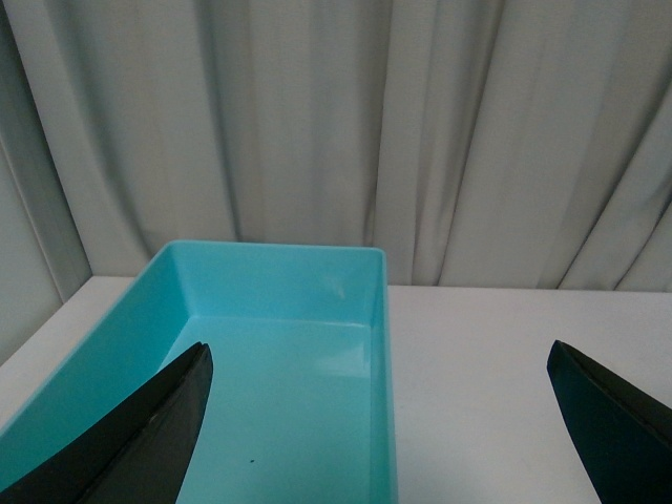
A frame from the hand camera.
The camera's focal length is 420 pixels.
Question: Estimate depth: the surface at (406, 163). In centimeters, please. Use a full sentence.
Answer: In camera coordinates, the surface at (406, 163) has a depth of 44.6 cm.

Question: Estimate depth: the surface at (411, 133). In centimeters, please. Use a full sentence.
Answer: In camera coordinates, the surface at (411, 133) has a depth of 42.8 cm.

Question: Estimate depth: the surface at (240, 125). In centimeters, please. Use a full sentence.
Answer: In camera coordinates, the surface at (240, 125) has a depth of 45.5 cm.

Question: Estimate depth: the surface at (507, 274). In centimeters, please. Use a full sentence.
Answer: In camera coordinates, the surface at (507, 274) has a depth of 55.4 cm.

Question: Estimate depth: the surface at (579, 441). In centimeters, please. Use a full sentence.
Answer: In camera coordinates, the surface at (579, 441) has a depth of 9.0 cm.

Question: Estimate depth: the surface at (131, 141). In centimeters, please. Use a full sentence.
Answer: In camera coordinates, the surface at (131, 141) has a depth of 46.6 cm.

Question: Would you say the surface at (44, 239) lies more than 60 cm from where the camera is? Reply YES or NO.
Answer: NO

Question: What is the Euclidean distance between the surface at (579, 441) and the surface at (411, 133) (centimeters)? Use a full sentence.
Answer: The actual distance between the surface at (579, 441) and the surface at (411, 133) is close to 37.7 cm.

